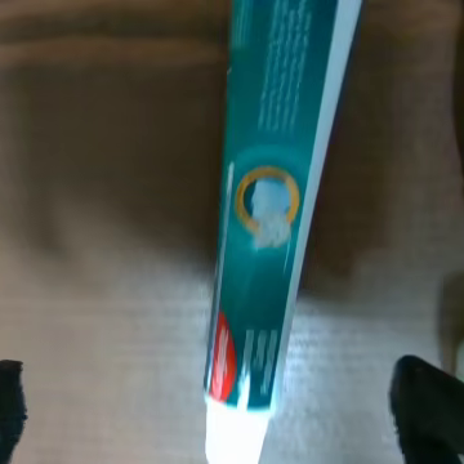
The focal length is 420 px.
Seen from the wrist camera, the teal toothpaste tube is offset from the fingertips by 2.0 centimetres right.
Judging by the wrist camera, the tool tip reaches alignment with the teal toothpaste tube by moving up.
